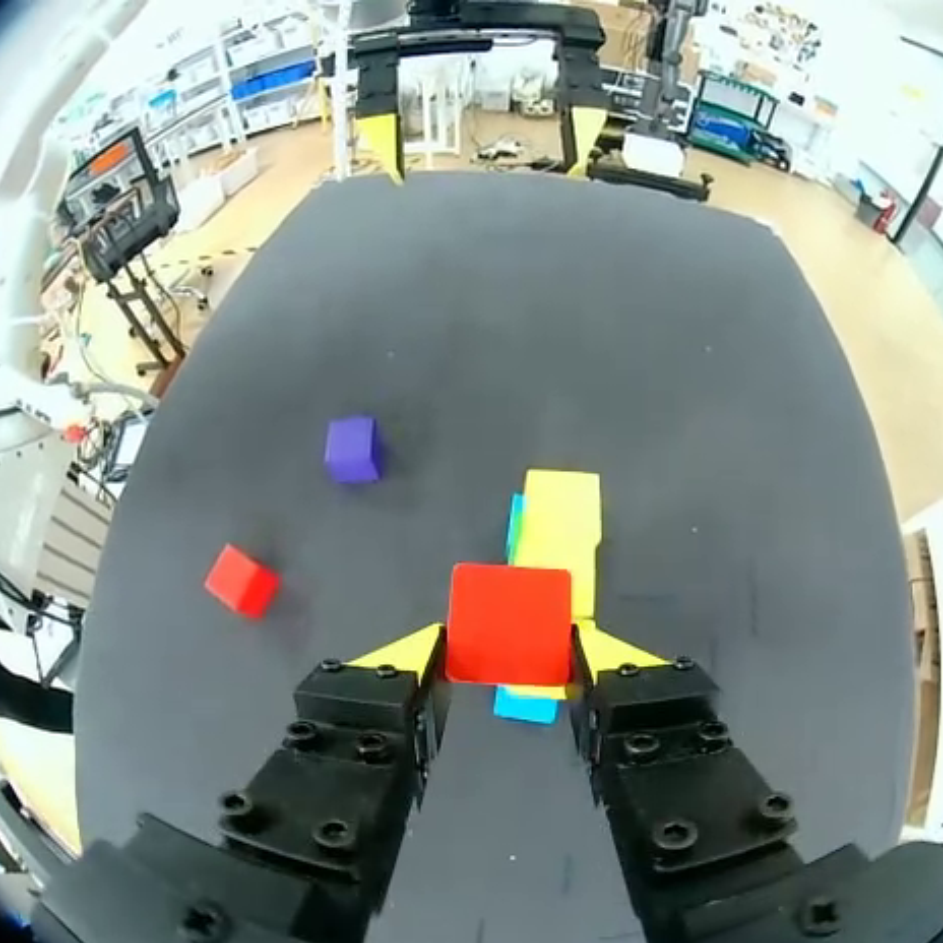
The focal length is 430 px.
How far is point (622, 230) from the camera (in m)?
0.425
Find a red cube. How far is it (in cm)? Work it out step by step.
Location: (513, 624)
Opposite edges: (446, 624), (572, 624)
Span in pixels = 572 - 446 = 126 px
Physical span ~ 3.0 cm
Distance = focal length * physical span / span in pixels = 430 * 3.0 / 126 = 10.2 cm
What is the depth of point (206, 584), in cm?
19.7
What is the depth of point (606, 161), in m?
2.056
